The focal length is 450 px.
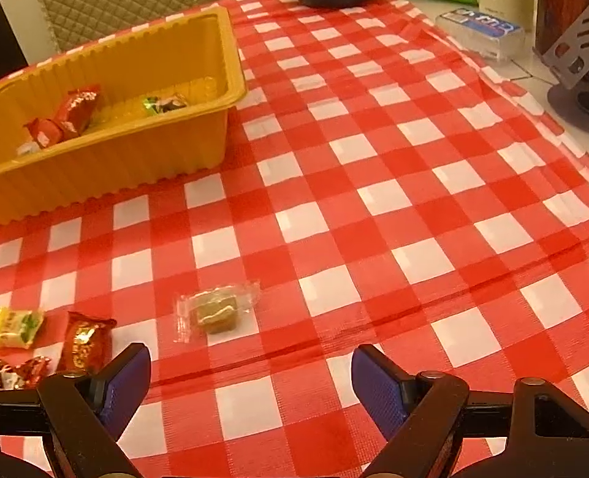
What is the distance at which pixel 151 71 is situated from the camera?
1.393ft

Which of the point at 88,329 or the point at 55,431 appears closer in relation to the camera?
the point at 55,431

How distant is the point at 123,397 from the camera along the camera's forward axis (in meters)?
0.099

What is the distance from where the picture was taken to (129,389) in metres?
0.104

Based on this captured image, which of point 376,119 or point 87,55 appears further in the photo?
point 87,55

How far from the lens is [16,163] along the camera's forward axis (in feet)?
0.872

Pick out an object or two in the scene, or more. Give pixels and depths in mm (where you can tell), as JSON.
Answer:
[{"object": "brown-and-white wrapped candy", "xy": [13, 372], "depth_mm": 210}, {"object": "clear-wrapped brown cube", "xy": [216, 309]}, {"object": "orange plastic tray", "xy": [215, 119], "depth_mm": 288}, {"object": "yellow candy", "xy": [14, 329], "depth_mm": 237}, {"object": "red-brown candy", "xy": [84, 341], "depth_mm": 219}]

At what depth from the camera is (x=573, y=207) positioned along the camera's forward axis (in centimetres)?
25.6

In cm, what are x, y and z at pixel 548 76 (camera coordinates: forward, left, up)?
(37.3, -24.7, 15.4)

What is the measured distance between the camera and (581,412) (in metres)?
0.073

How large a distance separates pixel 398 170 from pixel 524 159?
0.306ft

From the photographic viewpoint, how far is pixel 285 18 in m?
0.528

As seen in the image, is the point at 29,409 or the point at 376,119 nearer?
the point at 29,409

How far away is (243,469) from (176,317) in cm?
9.6

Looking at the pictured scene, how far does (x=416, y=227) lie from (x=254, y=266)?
9.8cm

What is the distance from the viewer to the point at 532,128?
312 mm

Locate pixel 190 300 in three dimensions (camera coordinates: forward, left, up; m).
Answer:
(0.239, 0.055, -0.033)

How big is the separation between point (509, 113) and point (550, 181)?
82 mm
